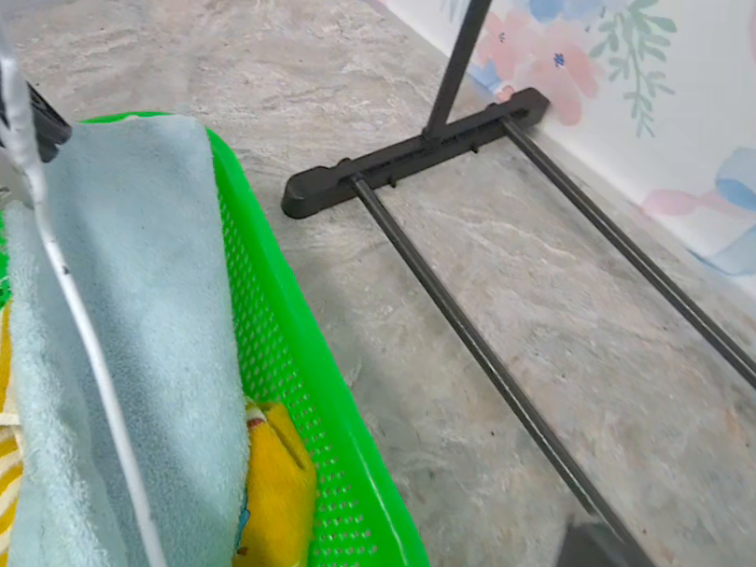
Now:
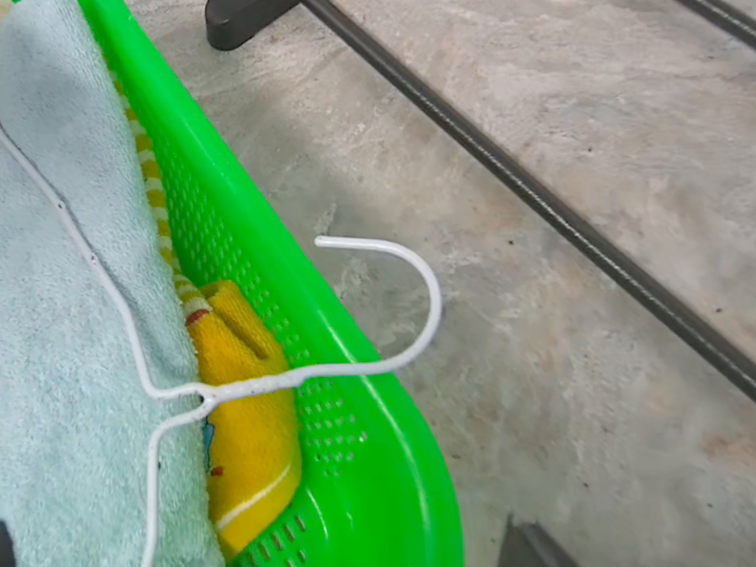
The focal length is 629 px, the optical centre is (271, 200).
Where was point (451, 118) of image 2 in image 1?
[461, 321]
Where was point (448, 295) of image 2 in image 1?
[438, 463]
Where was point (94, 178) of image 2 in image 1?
[204, 288]
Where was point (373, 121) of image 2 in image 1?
[399, 306]
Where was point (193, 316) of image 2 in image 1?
[252, 421]
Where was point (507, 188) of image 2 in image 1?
[495, 388]
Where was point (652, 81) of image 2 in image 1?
[618, 334]
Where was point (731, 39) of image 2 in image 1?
[682, 317]
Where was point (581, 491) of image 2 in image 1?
out of view
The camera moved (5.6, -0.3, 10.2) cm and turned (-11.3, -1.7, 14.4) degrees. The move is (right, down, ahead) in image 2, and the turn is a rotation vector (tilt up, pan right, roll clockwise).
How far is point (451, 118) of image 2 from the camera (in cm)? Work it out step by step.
Match in image 1: (461, 321)
Lens distortion: small, but non-square pixels can throw off triangulation
Depth ~ 37.5 cm
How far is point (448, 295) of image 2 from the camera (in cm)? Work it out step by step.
Match in image 1: (438, 463)
Lens distortion: small, but non-square pixels can throw off triangulation
Depth ~ 34.0 cm
